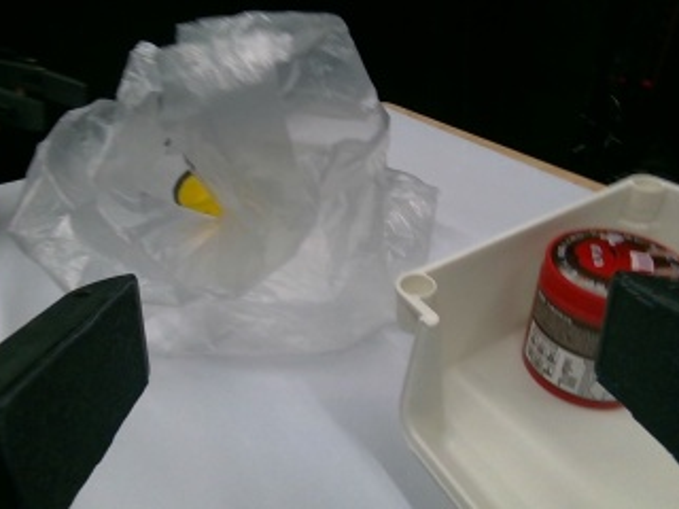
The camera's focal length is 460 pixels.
**Quick one: depth of the red can at (588, 317)?
a) 45 cm b) 92 cm c) 22 cm**
c

**Quick one: depth of the white tray at (472, 423)?
a) 53 cm b) 11 cm c) 25 cm**
c

**Quick one: depth of point (499, 166)?
a) 49 cm b) 29 cm c) 82 cm d) 18 cm**
a

**Quick one: depth of point (75, 446)?
a) 10 cm b) 6 cm c) 15 cm**
b

**Quick one: depth of point (554, 306)?
a) 23 cm b) 42 cm**
a

**Quick one: depth of point (448, 306)?
a) 2 cm b) 5 cm c) 11 cm d) 25 cm**
d

**Can you tell how far point (537, 437) is from the camera?
a) 111 cm b) 66 cm c) 40 cm d) 24 cm**
d

